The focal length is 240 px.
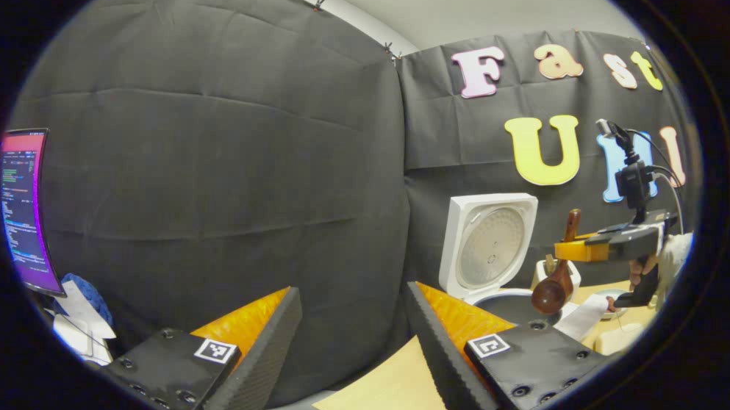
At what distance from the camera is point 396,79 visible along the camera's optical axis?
4.159ft

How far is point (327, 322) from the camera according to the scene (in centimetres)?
84.9

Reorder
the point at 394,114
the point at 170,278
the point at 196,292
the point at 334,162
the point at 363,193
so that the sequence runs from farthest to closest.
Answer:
1. the point at 394,114
2. the point at 363,193
3. the point at 334,162
4. the point at 196,292
5. the point at 170,278

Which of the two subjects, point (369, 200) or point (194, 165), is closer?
point (194, 165)

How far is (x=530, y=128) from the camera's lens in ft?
2.61

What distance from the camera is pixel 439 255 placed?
43.02 inches

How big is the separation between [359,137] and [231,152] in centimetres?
58.3

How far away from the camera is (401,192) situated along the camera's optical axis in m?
1.22

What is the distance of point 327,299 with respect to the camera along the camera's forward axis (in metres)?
0.85

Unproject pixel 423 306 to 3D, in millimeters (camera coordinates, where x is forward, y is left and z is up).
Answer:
(122, -35, -67)

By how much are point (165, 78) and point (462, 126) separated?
122.4 cm

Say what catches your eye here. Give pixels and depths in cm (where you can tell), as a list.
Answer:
- white rice cooker [489, 250]: 50.3 cm
- wooden table [389, 396]
- spoon [551, 289]
- lit monitor [22, 209]

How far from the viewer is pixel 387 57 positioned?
47.90 inches

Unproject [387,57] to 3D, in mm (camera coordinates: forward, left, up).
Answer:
(1209, -163, 1051)

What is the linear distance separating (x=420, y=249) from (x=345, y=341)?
0.64 metres

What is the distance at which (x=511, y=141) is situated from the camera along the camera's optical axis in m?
0.87

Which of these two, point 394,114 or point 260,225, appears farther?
point 394,114

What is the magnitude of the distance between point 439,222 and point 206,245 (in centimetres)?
98.0
